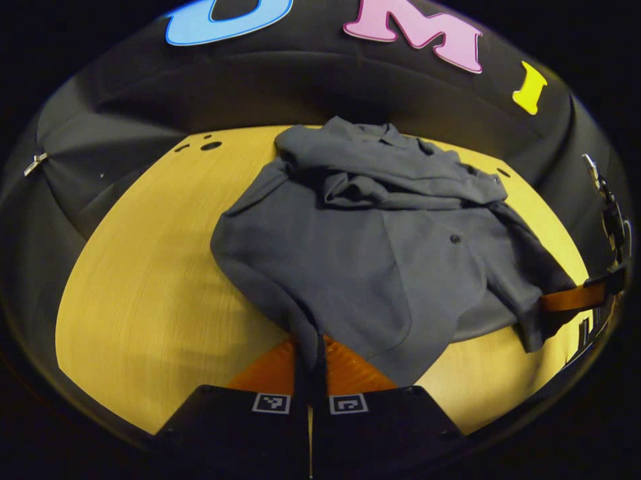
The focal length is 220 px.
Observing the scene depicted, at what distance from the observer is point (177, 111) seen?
0.385m

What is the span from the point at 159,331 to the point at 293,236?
0.604ft

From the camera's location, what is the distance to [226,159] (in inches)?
14.72

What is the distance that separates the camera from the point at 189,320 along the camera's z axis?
156 mm

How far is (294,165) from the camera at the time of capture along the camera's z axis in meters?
0.292

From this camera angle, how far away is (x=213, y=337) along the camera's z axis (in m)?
0.148

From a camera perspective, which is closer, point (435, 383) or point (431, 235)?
point (435, 383)

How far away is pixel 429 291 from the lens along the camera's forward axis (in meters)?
0.180

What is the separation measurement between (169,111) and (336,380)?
70.2cm

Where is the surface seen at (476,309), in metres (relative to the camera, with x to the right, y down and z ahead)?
(0.157, 0.077, 0.161)

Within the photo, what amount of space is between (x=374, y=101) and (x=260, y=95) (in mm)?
285

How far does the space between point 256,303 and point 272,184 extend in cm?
19.8

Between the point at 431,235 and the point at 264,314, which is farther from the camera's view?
the point at 431,235

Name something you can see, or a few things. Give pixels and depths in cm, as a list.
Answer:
- pale yellow wood-grain bench (152, 280): 18.0 cm
- dark grey button-up fabric garment (379, 267): 20.5 cm

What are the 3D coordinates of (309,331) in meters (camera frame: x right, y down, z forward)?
(-0.007, 0.073, 0.138)

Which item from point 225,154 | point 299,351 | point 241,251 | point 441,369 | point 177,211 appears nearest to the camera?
point 299,351

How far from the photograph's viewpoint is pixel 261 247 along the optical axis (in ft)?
0.718

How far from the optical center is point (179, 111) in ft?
1.271
